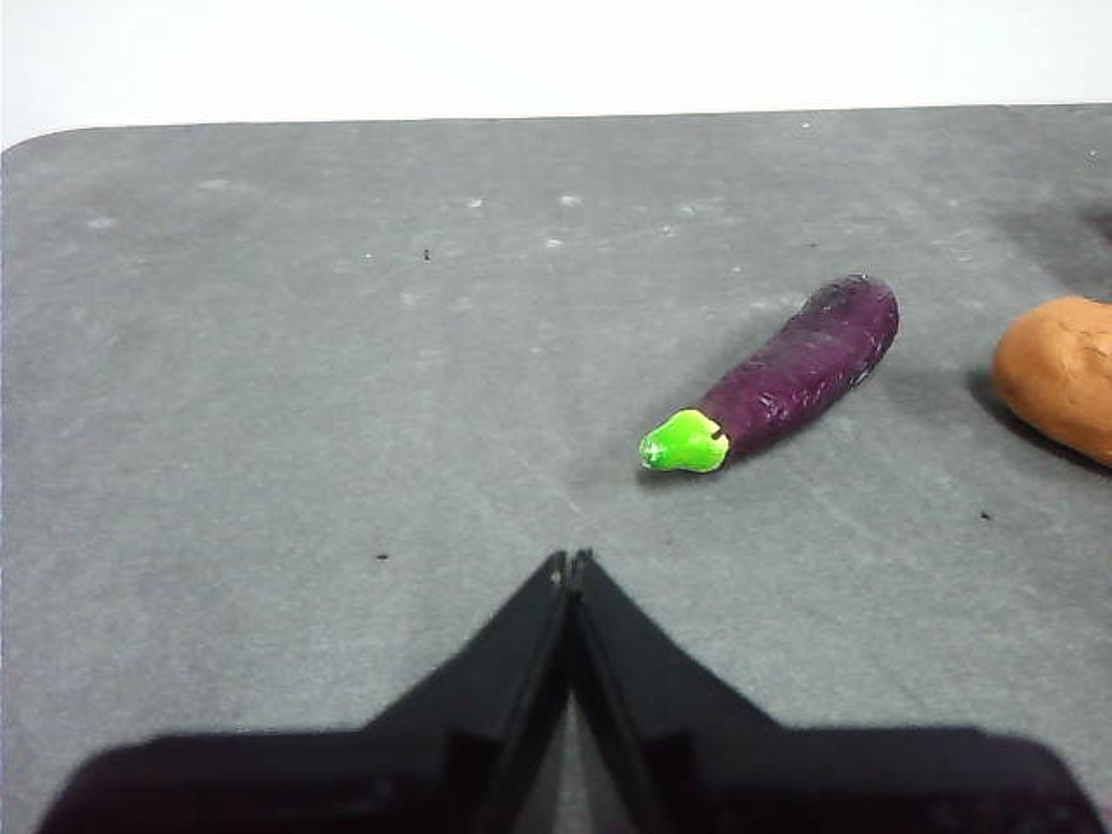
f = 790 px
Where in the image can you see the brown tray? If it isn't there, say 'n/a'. n/a
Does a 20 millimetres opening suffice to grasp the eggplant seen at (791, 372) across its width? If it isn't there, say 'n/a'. no
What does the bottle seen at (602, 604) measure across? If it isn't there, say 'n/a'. n/a
